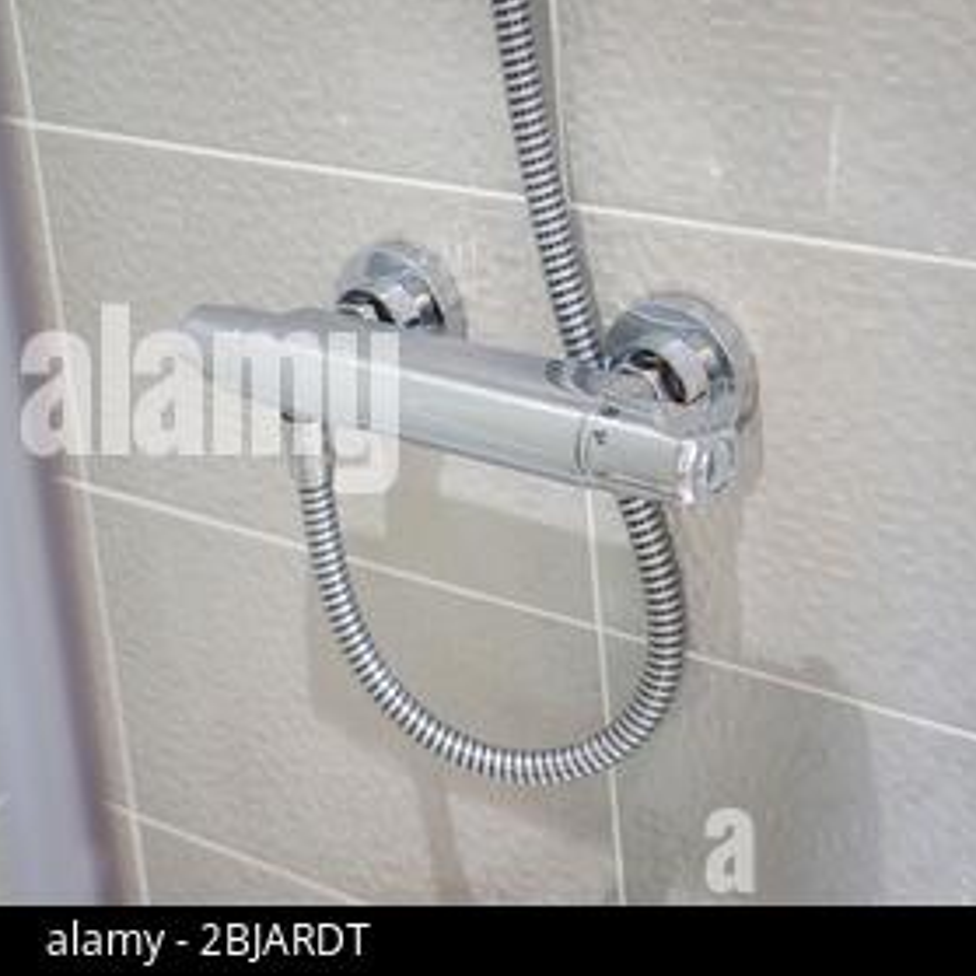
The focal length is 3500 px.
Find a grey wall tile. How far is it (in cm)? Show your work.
Pixel: (295, 264)
Edge pixels: (43, 138), (589, 585)
Size in pixels = sqrt((589 - 43)^2 + (585 - 138)^2) = 706 px
Actual size ≈ 34.0 cm
Depth = focal length * actual size / size in pixels = 3500 * 34.0 / 706 = 168.6 cm
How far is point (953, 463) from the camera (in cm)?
148.6
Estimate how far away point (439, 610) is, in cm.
170.2
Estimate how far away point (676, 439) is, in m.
1.453
